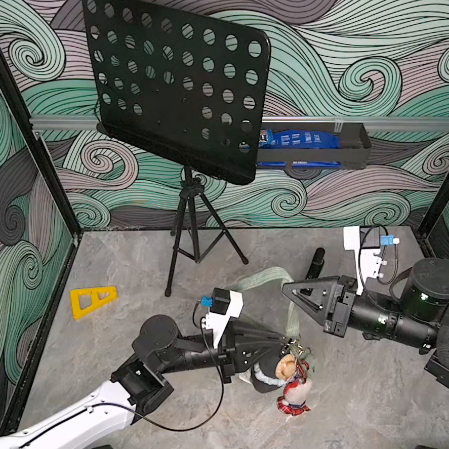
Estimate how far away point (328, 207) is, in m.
1.222
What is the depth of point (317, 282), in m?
0.510
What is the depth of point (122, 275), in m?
1.113
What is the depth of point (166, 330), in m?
0.544
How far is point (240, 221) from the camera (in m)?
1.274
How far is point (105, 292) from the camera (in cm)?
105.7
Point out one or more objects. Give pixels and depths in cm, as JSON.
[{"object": "yellow plastic triangle frame", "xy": [87, 300], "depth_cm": 103.7}]
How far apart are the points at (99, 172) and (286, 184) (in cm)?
57.1
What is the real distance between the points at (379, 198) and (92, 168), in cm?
89.9
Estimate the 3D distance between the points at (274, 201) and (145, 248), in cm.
44.5
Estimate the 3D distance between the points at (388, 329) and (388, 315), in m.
0.019
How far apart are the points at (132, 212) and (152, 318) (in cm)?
77.9
